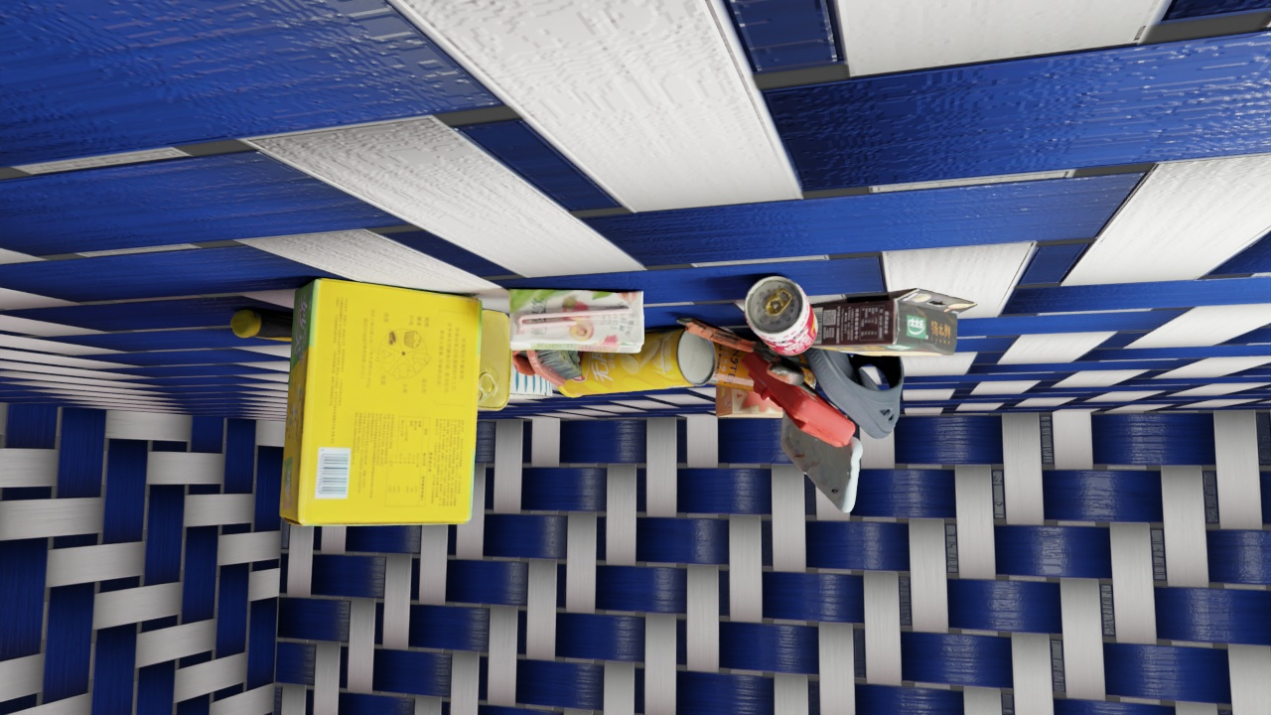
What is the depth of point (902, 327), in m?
0.863
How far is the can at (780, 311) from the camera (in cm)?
80.5
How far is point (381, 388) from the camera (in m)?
0.784
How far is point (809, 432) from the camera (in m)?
0.960
